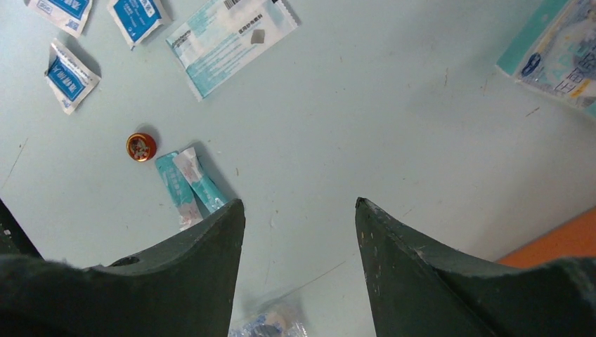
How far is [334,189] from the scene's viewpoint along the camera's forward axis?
254mm

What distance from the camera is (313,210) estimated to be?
26.0 centimetres

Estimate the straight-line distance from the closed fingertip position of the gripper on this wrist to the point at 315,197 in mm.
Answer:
109

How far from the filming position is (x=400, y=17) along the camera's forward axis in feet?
0.728

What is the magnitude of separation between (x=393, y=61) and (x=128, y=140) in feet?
0.768

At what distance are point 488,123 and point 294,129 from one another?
0.487 ft

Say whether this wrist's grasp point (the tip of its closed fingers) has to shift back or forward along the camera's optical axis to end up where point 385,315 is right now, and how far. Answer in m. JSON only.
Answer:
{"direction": "back", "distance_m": 0.053}

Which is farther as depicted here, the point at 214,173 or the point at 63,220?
the point at 63,220

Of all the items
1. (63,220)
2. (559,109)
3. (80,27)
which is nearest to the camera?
(559,109)

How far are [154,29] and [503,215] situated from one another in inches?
12.70

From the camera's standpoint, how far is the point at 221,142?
263 mm

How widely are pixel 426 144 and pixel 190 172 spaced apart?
0.655 feet

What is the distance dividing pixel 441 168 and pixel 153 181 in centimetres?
25.2

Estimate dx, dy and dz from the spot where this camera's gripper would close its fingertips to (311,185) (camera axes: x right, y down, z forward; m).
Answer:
(0.010, -0.004, 0.107)

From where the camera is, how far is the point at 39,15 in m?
0.265

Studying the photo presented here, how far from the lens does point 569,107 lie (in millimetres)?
215

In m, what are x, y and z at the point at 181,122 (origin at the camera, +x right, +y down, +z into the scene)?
(-0.104, -0.042, 0.265)

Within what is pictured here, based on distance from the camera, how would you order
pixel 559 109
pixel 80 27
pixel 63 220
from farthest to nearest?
pixel 63 220 → pixel 80 27 → pixel 559 109

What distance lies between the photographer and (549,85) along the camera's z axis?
0.210 metres

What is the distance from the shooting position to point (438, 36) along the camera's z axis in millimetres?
220

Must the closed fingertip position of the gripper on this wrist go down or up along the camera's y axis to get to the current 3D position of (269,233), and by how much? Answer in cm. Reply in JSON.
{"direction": "down", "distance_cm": 4.0}

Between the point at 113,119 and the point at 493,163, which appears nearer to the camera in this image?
the point at 493,163

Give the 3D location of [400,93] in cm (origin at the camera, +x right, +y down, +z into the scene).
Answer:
(7.7, -5.9, 23.2)

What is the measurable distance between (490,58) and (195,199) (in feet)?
0.865

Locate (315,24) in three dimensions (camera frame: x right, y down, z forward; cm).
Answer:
(1.1, -11.2, 23.2)

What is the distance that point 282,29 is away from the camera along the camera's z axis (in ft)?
0.776

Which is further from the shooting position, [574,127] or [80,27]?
[80,27]
